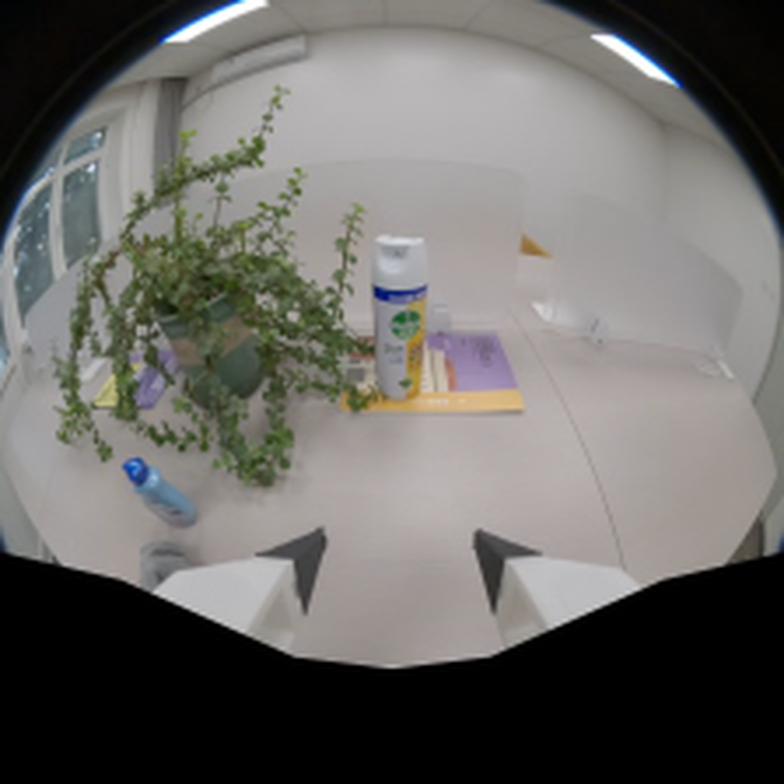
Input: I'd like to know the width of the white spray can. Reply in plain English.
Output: That'd be about 5.5 cm.
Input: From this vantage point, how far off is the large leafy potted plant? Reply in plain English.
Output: About 33.9 cm from the camera.
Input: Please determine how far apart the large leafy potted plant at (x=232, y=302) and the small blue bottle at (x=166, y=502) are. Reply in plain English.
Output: The distance is about 25.3 cm.
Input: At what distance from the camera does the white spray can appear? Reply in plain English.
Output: Somewhere near 29.8 cm.
